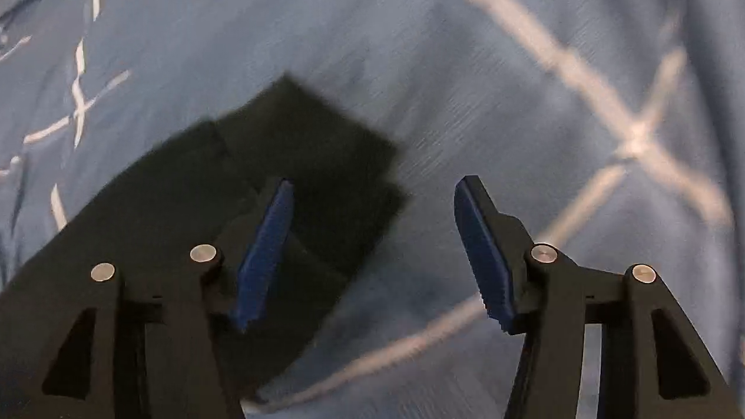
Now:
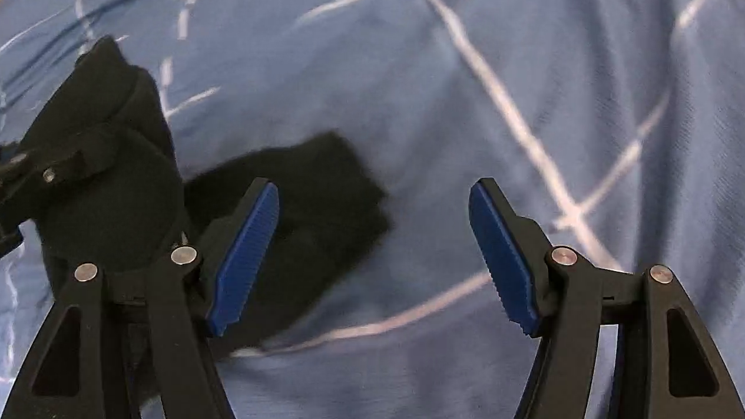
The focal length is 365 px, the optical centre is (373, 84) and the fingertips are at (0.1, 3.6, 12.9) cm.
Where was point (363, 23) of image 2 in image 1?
out of view
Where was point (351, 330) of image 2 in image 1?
[381, 355]
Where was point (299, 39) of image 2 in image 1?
out of view
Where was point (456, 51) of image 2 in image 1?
out of view
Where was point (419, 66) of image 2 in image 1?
out of view
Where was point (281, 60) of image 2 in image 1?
[211, 18]
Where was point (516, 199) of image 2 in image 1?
[563, 135]
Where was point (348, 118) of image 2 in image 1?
[306, 67]
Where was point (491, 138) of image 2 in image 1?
[507, 65]
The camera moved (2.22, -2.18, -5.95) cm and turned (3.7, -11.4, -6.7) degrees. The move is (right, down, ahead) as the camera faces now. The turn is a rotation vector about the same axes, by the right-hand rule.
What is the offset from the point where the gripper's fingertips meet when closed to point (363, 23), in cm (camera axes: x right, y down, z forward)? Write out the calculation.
Match in image 1: out of view, so can't triangulate
Estimated depth ≈ 33.0 cm
Right of the camera = (x - centre x) · depth / focal length = (363 - 373) · 33.0 / 365 = -0.9 cm
Down from the camera = (y - centre y) · depth / focal length = (23 - 84) · 33.0 / 365 = -5.5 cm
Offset = (right, down, depth) - fingertips = (-0.9, -5.5, 33.0) - (0.1, 3.6, 12.9) = (-1.0, -9.1, 20.1) cm
Is that point where the fingertips would close? no
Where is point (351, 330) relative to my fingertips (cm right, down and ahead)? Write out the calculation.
Match in image 1: (381, 355)
Lens distortion: large, but it mostly cancels out here
Corrected for the turn = (381, 355) rotated by (-3.7, 11.4, 6.7) degrees = (421, 402)
Shift in y = 402 - 330 = 72 px
Pixels from centre = 402 - 84 = 318 px
Depth = (focal length · move down - pixels from centre · move ahead) / shift = (365 · (-2.18) - 318 · (-5.95)) / 72 = (-795.7 - (-1892.1)) / 72 = 1096.4 / 72 = 15.2 cm
Right of the camera ≈ -1.1 cm
Down from the camera ≈ 12.3 cm
Offset = (right, down, depth) - fingertips = (-1.1, 12.3, 15.2) - (0.1, 3.6, 12.9) = (-1.2, 8.7, 2.3) cm
Is that point where the fingertips would close? no
